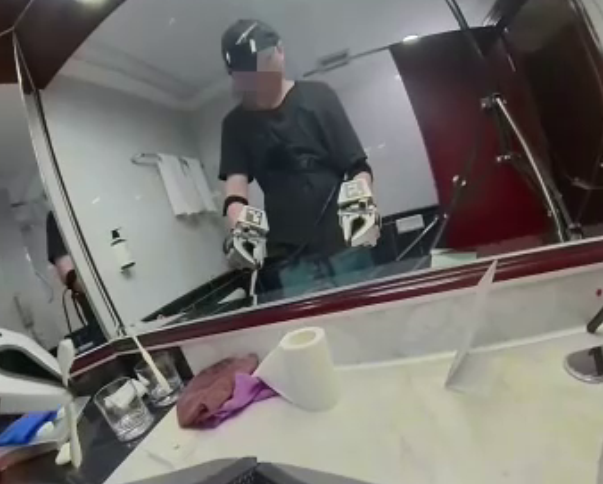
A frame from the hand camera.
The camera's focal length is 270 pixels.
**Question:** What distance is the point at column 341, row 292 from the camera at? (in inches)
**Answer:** 16.0 in.

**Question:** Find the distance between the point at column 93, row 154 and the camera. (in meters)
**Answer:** 1.013 m.

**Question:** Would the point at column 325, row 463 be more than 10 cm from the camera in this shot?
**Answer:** Yes.

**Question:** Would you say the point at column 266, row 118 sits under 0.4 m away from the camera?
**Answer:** No.

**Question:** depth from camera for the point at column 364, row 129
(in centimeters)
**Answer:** 237.9 cm.

